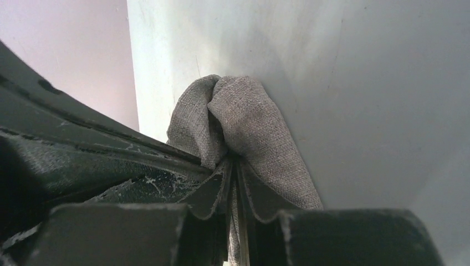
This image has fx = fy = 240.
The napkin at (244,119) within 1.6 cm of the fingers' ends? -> no
